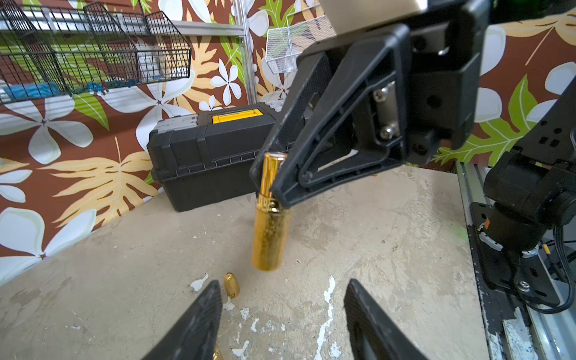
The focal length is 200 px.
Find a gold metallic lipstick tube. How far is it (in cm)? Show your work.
Pixel: (273, 216)
Edge pixels: (256, 209), (289, 213)
Size in the image = √((289 - 256)² + (213 - 209)²) = 33 px
True size ≈ 1.7 cm
Depth = focal length · true size / size in the image = 200 · 1.7 / 33 = 10.3 cm
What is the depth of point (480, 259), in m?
0.33
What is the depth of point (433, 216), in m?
0.42
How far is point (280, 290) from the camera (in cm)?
31.5
